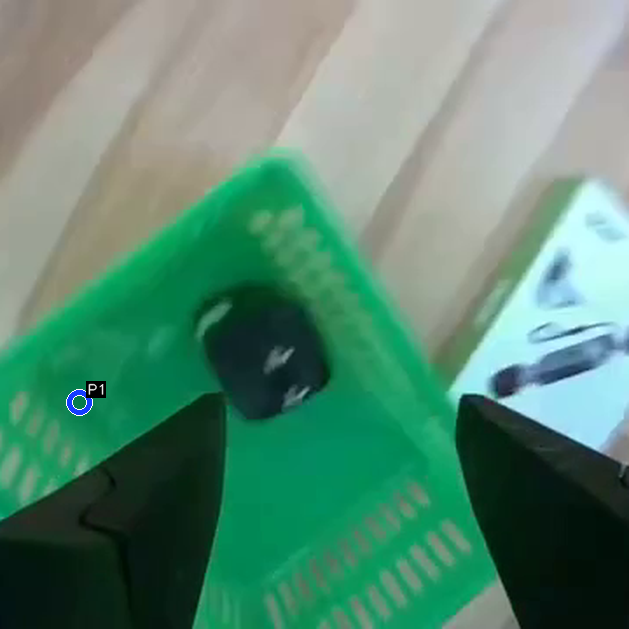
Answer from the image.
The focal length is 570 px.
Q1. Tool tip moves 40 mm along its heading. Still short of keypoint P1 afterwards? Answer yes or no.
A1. Yes.

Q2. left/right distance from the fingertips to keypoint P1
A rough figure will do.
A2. 86 mm left.

